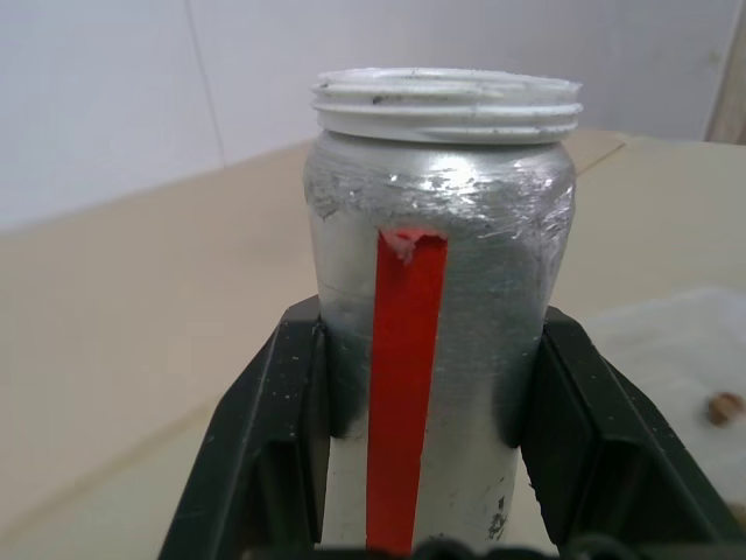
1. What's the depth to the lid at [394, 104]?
0.061 m
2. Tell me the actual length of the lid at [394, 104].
0.039 m
